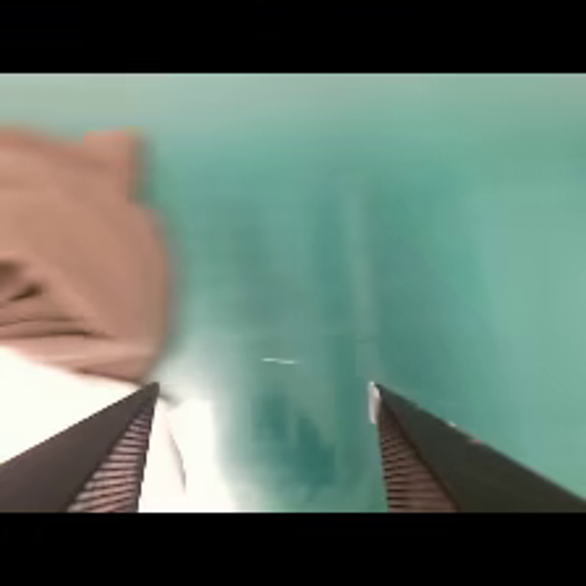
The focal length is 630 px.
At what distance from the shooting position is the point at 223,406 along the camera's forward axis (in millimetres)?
383

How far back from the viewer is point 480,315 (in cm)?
39.6

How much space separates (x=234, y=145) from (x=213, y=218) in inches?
2.16

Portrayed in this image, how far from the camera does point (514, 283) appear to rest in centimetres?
40.2

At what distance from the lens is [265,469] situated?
14.68 inches

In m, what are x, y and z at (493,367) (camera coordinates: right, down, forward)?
(0.135, 0.040, 0.387)

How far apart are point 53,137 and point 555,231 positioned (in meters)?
0.34

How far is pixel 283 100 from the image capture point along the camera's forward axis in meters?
0.44

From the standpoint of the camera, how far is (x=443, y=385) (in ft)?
1.26

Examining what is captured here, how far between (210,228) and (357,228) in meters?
0.10

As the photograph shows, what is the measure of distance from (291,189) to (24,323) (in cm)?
19.0

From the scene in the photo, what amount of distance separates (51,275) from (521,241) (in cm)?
29.8

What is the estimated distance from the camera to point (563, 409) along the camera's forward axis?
38.0cm

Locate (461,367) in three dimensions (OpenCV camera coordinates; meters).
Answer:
(0.116, 0.040, 0.387)

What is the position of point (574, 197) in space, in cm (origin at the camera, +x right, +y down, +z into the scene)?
(20.0, -7.0, 41.7)

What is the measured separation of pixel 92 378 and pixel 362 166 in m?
0.22

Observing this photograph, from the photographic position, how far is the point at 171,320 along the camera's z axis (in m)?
0.40

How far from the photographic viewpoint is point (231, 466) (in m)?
0.37
